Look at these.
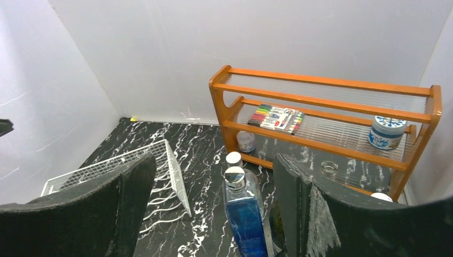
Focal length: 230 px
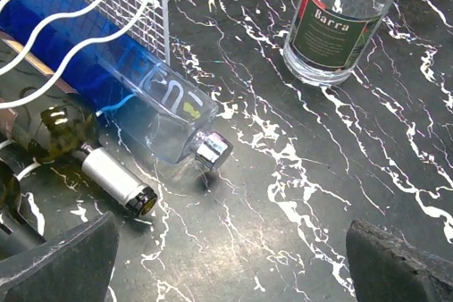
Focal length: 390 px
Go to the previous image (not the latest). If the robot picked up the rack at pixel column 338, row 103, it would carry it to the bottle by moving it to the left in the frame.
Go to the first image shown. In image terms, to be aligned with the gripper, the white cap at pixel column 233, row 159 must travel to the left.
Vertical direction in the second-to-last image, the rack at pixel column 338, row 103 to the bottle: down.
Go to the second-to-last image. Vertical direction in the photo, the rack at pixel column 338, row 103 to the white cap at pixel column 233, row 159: down.
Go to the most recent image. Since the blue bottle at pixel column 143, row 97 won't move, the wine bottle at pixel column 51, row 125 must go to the right in the image to meet it.
